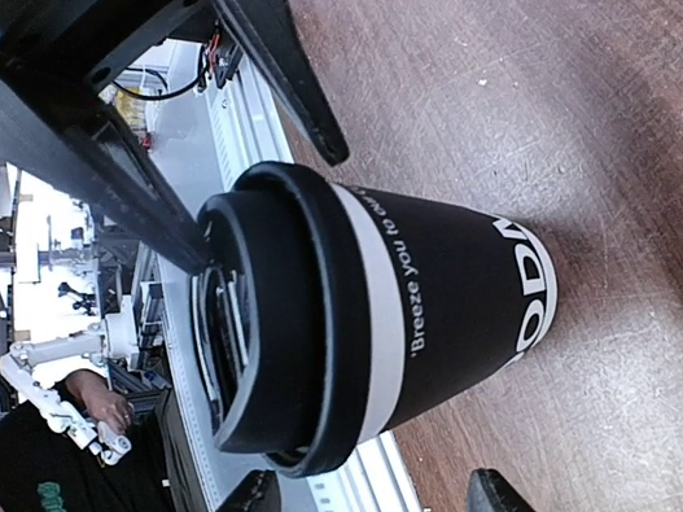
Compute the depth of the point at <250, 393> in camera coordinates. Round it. Around 0.08 m.
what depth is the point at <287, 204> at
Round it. Roughly 0.10 m from the viewpoint.
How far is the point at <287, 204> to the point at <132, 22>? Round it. I'd say 0.08 m.
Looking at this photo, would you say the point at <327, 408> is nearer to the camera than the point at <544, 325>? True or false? true
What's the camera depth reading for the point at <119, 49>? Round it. Somewhere near 0.12 m.
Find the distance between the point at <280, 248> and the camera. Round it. Roughly 0.09 m from the viewpoint.
